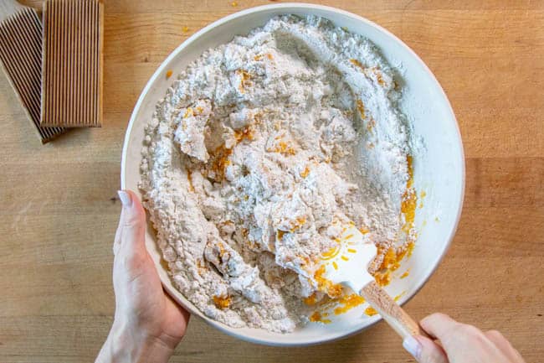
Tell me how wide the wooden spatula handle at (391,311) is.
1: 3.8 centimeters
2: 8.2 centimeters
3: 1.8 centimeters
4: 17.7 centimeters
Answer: 3
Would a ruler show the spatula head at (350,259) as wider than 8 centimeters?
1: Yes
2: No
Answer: 2
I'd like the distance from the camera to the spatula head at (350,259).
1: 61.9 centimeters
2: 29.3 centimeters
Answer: 1
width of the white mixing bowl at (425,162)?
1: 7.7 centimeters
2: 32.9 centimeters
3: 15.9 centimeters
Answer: 2
